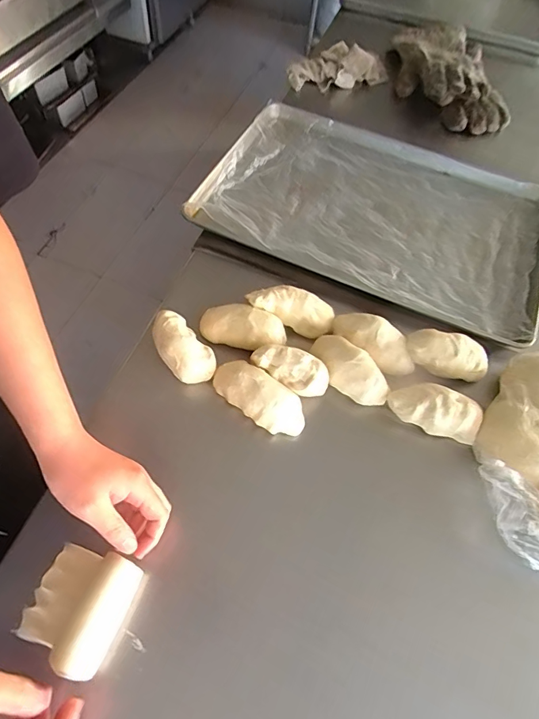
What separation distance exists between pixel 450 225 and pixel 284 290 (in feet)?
1.250

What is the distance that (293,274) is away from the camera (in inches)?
29.10

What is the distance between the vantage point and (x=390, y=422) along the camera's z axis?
61.4cm

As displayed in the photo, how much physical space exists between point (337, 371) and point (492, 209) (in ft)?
1.706

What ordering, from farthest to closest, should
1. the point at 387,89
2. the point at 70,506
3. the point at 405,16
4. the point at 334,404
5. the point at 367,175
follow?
the point at 405,16 → the point at 387,89 → the point at 367,175 → the point at 334,404 → the point at 70,506

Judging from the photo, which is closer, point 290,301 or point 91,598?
point 91,598

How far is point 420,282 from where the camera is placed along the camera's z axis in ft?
2.452

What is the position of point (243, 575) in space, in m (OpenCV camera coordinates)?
(-0.033, 0.257, 0.507)

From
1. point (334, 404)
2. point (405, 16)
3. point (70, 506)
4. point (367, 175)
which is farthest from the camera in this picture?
point (405, 16)

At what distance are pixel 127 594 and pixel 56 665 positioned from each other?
0.082 meters

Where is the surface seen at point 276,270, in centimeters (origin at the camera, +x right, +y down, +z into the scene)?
(1.1, -15.3, 74.3)

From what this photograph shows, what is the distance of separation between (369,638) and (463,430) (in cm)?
27.2

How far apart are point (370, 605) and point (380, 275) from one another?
490mm

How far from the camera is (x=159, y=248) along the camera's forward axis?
5.893 ft

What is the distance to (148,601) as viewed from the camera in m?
0.467

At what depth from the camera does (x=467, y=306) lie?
71.8 centimetres

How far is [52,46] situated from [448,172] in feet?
6.397

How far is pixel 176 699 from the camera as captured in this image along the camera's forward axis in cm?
42.6

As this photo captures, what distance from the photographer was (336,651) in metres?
0.463

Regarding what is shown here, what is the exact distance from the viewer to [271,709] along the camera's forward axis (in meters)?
0.429

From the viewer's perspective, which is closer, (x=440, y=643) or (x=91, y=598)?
(x=91, y=598)

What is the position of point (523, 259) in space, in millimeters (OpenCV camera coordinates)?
(432, -170, 763)

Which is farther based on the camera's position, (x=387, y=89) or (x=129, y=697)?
(x=387, y=89)
